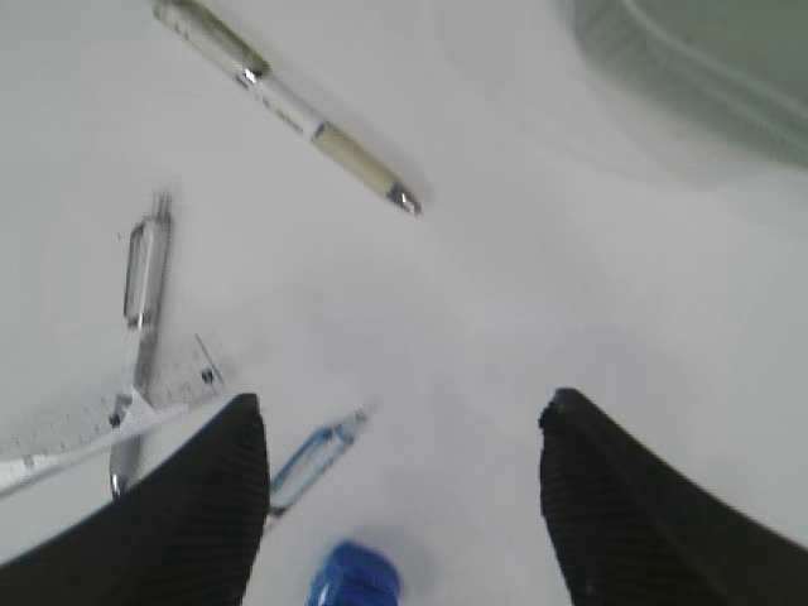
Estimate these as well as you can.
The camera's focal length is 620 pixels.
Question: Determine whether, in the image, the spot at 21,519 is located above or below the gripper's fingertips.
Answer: Below.

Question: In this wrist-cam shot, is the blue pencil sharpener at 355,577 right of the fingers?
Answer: No.

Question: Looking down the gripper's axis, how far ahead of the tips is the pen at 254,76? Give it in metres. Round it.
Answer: About 0.17m.

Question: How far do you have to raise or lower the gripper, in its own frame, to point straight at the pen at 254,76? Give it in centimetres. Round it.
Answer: Up by 4cm.

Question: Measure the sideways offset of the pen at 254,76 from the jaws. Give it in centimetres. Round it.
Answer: Left by 6cm.

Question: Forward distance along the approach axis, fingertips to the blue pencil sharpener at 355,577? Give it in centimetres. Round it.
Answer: About 10cm.

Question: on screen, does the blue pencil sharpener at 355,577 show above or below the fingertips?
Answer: Below.

